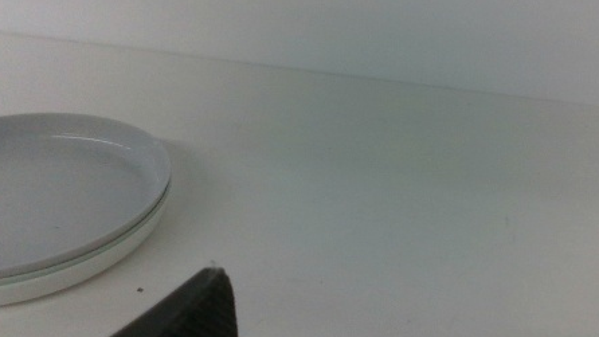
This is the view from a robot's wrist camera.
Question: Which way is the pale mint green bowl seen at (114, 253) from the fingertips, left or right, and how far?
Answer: Left 167 mm

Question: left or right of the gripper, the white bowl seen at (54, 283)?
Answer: Left

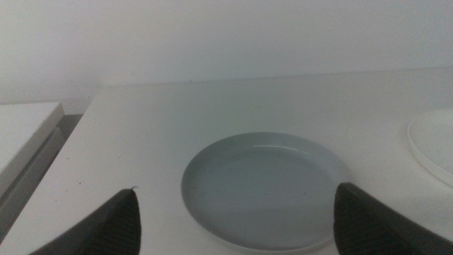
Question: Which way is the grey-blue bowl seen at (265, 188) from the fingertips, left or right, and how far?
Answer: Right 41 mm

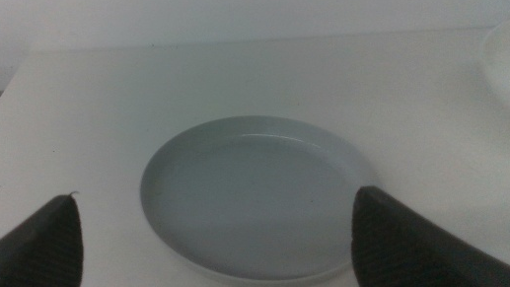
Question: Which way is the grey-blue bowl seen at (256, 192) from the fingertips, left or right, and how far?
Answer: Right 41 mm

